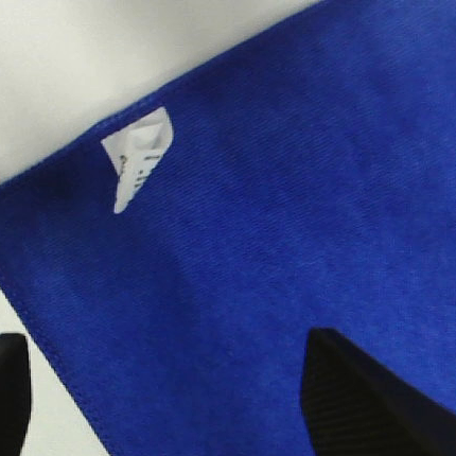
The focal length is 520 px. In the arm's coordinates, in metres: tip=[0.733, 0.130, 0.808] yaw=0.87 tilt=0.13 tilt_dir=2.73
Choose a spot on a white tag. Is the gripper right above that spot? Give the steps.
White tag: at (137, 147)
Where the gripper would land: (168, 269)
Gap right in the image ≈ -0.012 m
Gap up in the image ≈ 0.045 m
Image right, in the arm's axes = (cos(yaw), sin(yaw)) = (cos(0.87), sin(0.87)) = (0.645, 0.764)
Image up, in the arm's axes = (-sin(yaw), cos(yaw)) = (-0.764, 0.645)
Move = gap right · image right + gap up · image up = -0.012 · (0.645, 0.764) + 0.045 · (-0.764, 0.645) = (-0.042, 0.020) m
New position = tip + move = (0.733, 0.130) + (-0.042, 0.020) = (0.691, 0.150) m
Length of the move = √((-0.042)² + 0.020²) = 0.047 m
Lined up (within 0.02 m)? 0.047 ≥ 0.02, so no
